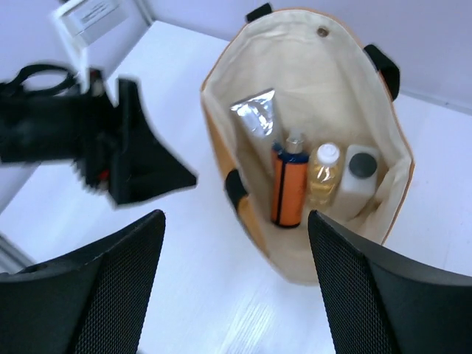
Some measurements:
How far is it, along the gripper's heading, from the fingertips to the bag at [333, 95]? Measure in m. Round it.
0.26 m in the pointing direction.

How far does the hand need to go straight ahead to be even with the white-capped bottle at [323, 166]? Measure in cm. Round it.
Roughly 19 cm ahead of the tips.

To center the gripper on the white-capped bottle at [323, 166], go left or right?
Right for the white-capped bottle at [323, 166].

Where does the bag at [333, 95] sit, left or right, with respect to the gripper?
Right!

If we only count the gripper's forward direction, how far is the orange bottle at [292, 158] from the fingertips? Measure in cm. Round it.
24 cm along the approach axis.

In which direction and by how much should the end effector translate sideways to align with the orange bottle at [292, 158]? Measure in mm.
Looks like 91 mm right.

